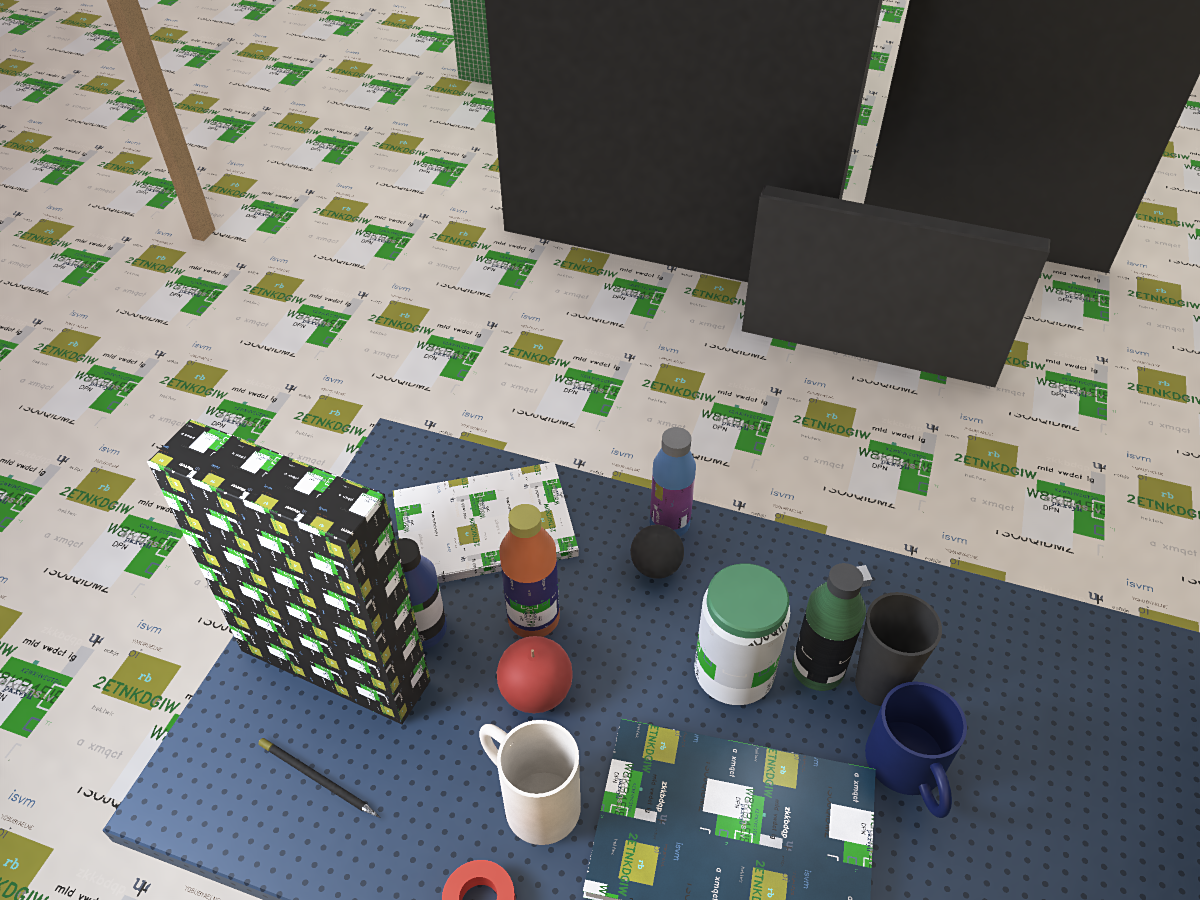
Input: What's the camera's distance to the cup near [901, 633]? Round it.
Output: 98cm.
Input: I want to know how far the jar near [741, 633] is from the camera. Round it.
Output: 90cm.
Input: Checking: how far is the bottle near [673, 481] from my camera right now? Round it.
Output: 106cm.
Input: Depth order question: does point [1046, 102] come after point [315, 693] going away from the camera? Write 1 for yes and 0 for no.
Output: 1
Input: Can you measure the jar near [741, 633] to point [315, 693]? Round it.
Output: 42cm.
